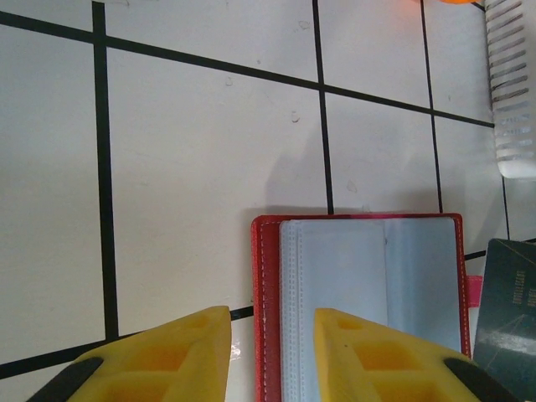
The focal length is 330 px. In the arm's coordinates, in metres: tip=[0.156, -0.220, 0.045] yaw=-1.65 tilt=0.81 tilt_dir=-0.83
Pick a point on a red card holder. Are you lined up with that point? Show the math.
Red card holder: pixel (265, 226)
Spot straight below the gripper: (212, 302)
Gap right in the picture ≈ 0.018 m
Gap up in the picture ≈ 0.028 m
Picture right, in the arm's axes = (cos(yaw), sin(yaw)) = (cos(-1.65), sin(-1.65)) = (-0.079, -0.997)
Picture up, in the arm's axes = (-sin(yaw), cos(yaw)) = (0.997, -0.079)
Move = gap right × picture right + gap up × picture up = 0.018 × (-0.079, -0.997) + 0.028 × (0.997, -0.079) = (0.026, -0.020) m
New position = tip + move = (0.156, -0.220) + (0.026, -0.020) = (0.182, -0.240) m
Distance to move = √(0.026² + (-0.020)²) = 0.033 m
Lined up (within 0.02 m)? 0.033 ≥ 0.02, so no
